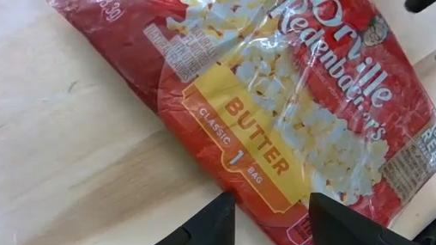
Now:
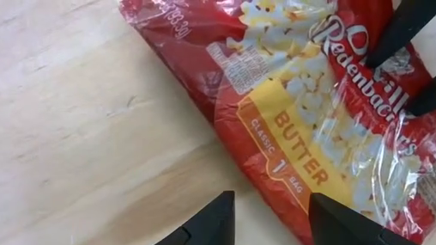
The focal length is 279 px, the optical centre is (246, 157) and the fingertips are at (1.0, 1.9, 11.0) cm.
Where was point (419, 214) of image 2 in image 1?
[384, 198]
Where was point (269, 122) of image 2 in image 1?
[220, 111]
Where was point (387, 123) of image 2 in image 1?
[354, 107]
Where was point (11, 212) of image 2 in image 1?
out of view
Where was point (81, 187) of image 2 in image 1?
[22, 182]
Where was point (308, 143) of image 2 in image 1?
[268, 131]
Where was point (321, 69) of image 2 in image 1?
[277, 50]
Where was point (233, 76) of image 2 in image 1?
[175, 62]
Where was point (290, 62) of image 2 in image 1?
[242, 43]
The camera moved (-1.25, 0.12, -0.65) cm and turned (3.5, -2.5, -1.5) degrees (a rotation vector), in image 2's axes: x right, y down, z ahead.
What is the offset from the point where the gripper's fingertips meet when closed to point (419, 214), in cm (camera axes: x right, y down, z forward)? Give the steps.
Match in image 1: (384, 198)
Lens distortion: small
Without the rotation = (384, 198) rotated by (-3.5, 2.5, 1.5) degrees = (400, 221)
Parallax in x = 400 − 419 = -19 px
Pixels from centre = 400 − 246 = 154 px
Depth = (focal length × move right − pixels from centre × move ahead) / parallax = (279 × (-1.25) − 154 × (-0.65)) / (-19) = (-348.75 − (-100.1)) / (-19) = -248.65 / (-19) = 13.1 cm
Right of the camera = (x − centre x) × depth / focal length = (419 − 246) × 13.1 / 279 = 8.1 cm
Down from the camera = (y − centre y) × depth / focal length = (214 − 157) × 13.1 / 279 = 2.7 cm
From the fingertips = (right, down, depth) − fingertips = (8.1, 2.7, 13.1) − (1.0, 1.9, 11.0) = (7.1, 0.8, 2.1) cm
Between the fingers? no
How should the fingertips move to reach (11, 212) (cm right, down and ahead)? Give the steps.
Match in image 1: out of view, so can't triangulate
Estimated depth ≈ 10.4 cm
Right of the camera = (x − centre x) × depth / focal length = (11 − 246) × 10.4 / 279 = -8.8 cm
Down from the camera = (y − centre y) × depth / focal length = (212 − 157) × 10.4 / 279 = 2.1 cm
From the fingertips = (right, down, depth) − fingertips = (-8.8, 2.1, 10.4) − (1.0, 1.9, 11.0) = (-9.8, 0.2, -0.6) cm
Between the fingers? no
